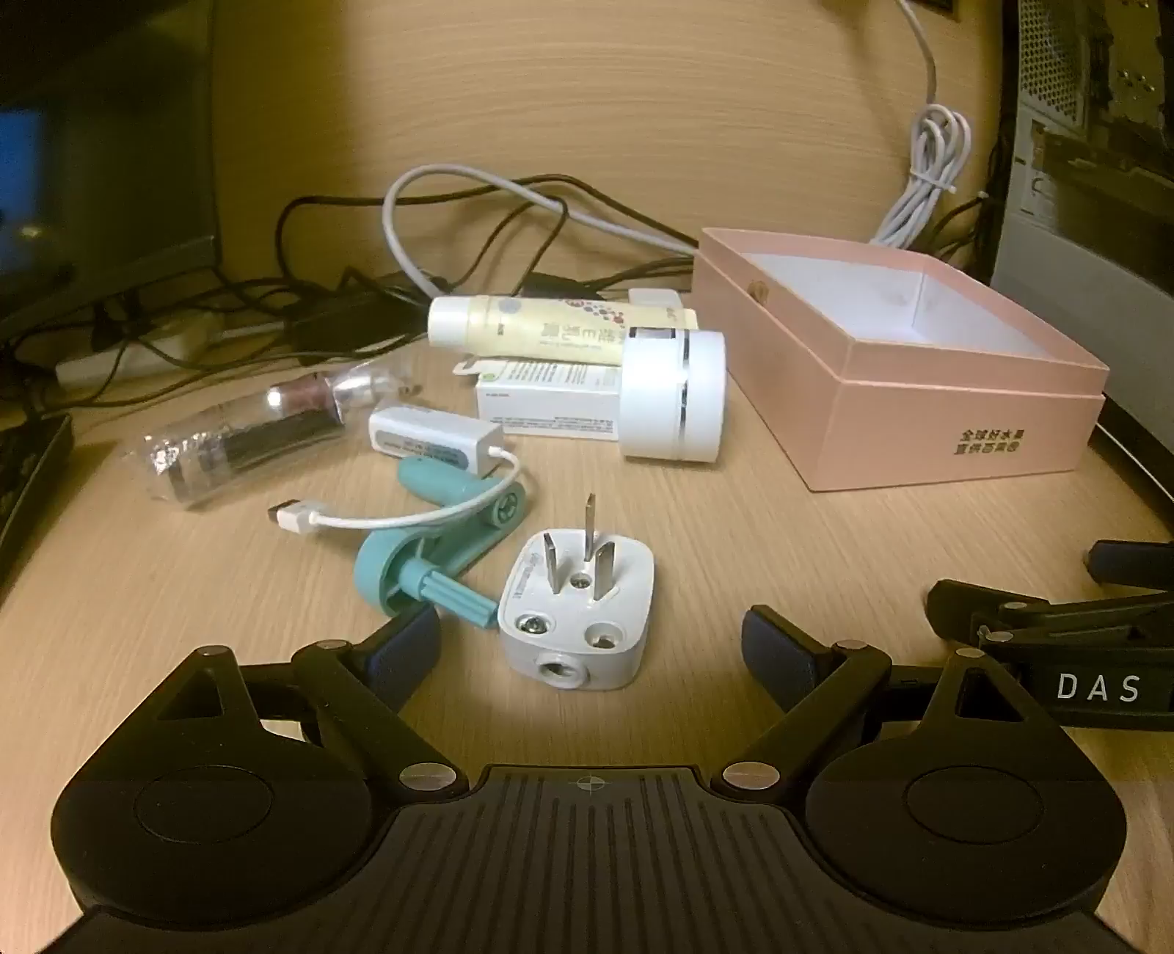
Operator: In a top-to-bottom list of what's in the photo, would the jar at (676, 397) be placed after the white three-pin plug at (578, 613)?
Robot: no
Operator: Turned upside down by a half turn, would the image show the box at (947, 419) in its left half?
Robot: yes
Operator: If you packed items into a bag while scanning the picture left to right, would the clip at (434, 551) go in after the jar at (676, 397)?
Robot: no
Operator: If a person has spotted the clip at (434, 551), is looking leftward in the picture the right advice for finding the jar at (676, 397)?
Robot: no
